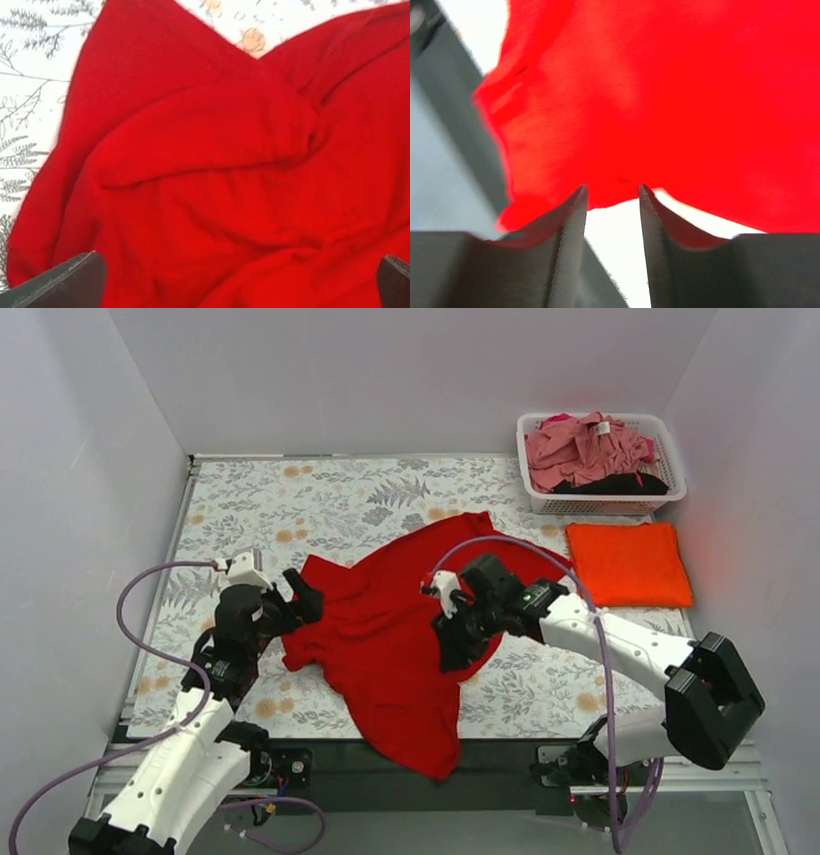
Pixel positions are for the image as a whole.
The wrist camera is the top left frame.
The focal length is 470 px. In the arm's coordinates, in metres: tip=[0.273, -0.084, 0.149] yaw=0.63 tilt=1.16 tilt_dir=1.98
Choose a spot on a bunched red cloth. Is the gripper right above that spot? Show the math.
Bunched red cloth: pixel (346, 157)
Spot straight below the gripper: (140, 286)
Offset right in the picture ≈ 0.140 m
Offset up in the picture ≈ 0.093 m
Picture right, in the arm's axes = (cos(yaw), sin(yaw)) = (cos(0.63), sin(0.63)) = (0.808, 0.589)
Picture up, in the arm's axes = (-sin(yaw), cos(yaw)) = (-0.589, 0.808)
Move = offset right · picture right + offset up · picture up = 0.140 · (0.808, 0.589) + 0.093 · (-0.589, 0.808) = (0.058, 0.158) m
Goal = tip + move = (0.273, -0.084) + (0.058, 0.158) = (0.331, 0.074) m
Length of the move = √(0.058² + 0.158²) = 0.168 m
Lined up (within 0.02 m)? 0.168 ≥ 0.02, so no
